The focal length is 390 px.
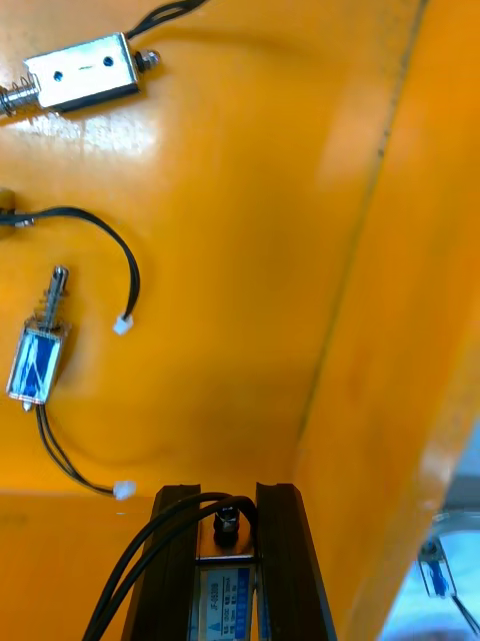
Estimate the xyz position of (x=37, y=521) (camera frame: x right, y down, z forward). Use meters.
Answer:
(-0.086, 0.093, 0.172)

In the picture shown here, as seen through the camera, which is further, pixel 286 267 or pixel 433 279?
pixel 286 267

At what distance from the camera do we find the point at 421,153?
0.13 m

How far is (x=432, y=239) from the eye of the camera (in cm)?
11.7

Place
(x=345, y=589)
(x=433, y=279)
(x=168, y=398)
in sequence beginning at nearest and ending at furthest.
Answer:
(x=433, y=279) < (x=345, y=589) < (x=168, y=398)

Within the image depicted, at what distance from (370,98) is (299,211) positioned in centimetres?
4.6

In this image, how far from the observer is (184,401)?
0.17 meters

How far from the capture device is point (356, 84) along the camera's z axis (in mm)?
137

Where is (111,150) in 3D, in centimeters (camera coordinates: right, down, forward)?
(-4.1, -5.5, 13.4)

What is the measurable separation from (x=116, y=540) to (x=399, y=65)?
0.22 metres

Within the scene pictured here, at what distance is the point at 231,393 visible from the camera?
0.577 feet

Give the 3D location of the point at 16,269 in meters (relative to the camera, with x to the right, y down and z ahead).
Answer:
(-0.080, -0.015, 0.145)

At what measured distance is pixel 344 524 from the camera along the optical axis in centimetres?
14.6

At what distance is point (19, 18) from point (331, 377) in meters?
0.17

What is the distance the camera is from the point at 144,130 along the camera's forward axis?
0.13 m

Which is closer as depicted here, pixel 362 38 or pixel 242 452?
pixel 362 38

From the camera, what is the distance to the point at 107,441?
17.7 centimetres

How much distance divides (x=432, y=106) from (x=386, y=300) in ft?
0.21

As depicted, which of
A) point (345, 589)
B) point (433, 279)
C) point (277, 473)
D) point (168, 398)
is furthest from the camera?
point (277, 473)

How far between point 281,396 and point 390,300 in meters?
0.07

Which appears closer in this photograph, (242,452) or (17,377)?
(17,377)

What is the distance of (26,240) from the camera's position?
0.465ft

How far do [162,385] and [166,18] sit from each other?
0.433 feet
